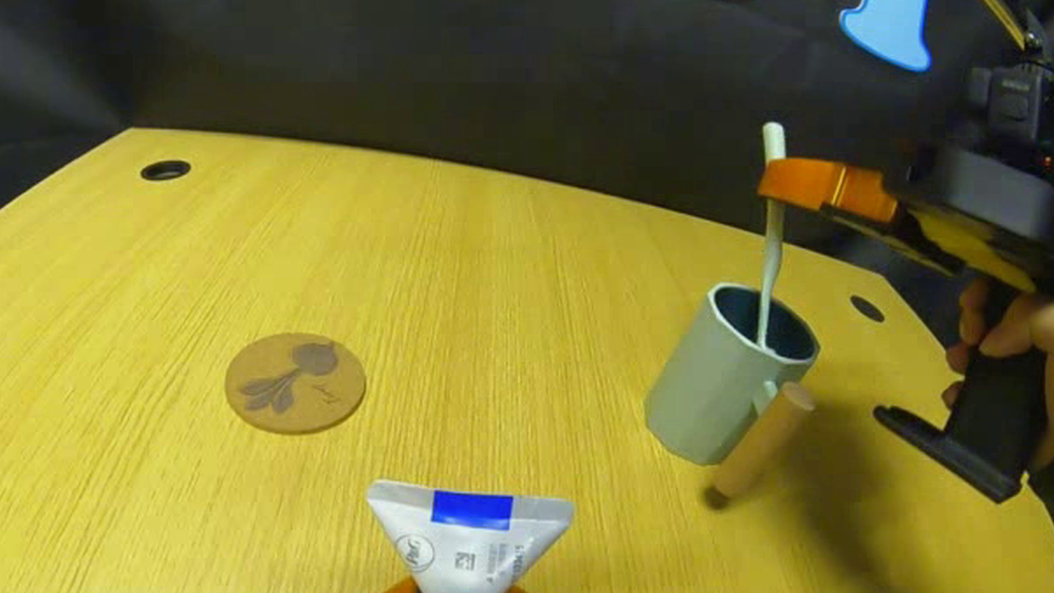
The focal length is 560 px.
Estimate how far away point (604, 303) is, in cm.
44.3
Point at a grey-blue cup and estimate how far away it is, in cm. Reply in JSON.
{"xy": [723, 373], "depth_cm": 28.0}
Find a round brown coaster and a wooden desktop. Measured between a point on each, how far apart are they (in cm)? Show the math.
Round brown coaster: pixel (295, 383), depth: about 31.5 cm
Wooden desktop: pixel (49, 506), depth: about 21.8 cm
Gap across the image: about 13.2 cm
Depth gap = 31.5 - 21.8 = 9.7 cm
Distance = sqrt(gap across the image^2 + depth gap^2) = sqrt(13.2^2 + 9.7^2) = 16.4 cm
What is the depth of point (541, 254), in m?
0.49
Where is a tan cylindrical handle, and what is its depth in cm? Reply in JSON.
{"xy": [762, 441], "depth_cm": 25.2}
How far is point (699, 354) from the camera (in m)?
0.29
